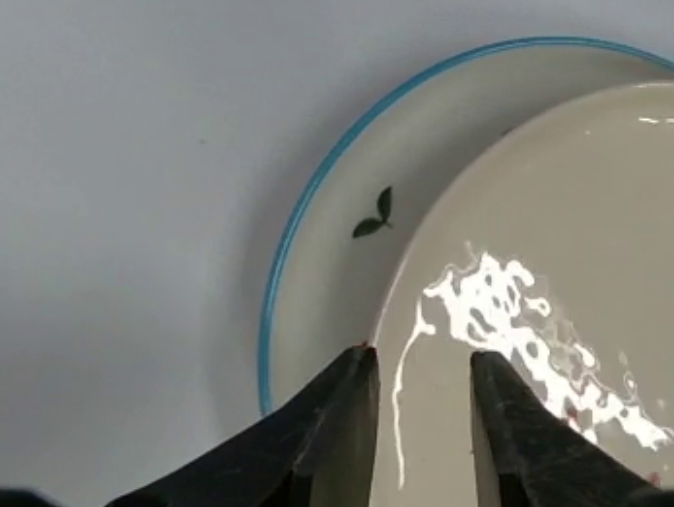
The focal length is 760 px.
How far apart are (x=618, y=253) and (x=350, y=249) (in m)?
0.087

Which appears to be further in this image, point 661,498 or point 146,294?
point 146,294

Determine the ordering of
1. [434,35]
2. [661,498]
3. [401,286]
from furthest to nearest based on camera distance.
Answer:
[434,35]
[401,286]
[661,498]

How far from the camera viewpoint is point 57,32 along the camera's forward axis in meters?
0.231

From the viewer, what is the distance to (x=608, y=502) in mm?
71

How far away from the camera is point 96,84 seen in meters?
0.232

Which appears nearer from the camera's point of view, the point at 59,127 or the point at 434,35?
the point at 59,127

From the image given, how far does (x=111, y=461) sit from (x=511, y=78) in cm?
16.8

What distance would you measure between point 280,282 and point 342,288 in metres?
0.019

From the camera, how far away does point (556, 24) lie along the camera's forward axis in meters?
0.259

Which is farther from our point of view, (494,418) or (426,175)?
(426,175)

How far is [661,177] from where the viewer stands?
24.1 cm

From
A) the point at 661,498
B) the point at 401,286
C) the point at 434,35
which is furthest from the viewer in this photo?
the point at 434,35

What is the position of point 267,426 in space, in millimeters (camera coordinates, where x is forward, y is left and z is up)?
(104, 9, -23)

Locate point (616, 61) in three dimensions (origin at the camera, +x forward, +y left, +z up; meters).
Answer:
(0.252, -0.096, 0.066)

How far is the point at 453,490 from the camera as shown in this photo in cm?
22.4

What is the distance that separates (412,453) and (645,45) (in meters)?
0.168

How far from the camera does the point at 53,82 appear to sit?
0.230 m

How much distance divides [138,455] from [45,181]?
82 mm

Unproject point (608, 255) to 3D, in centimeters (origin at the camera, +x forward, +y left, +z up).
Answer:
(23.8, -8.8, -0.1)

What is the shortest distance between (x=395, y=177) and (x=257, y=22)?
6.3cm

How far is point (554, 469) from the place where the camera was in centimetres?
8.2

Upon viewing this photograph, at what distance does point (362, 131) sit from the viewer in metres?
0.230
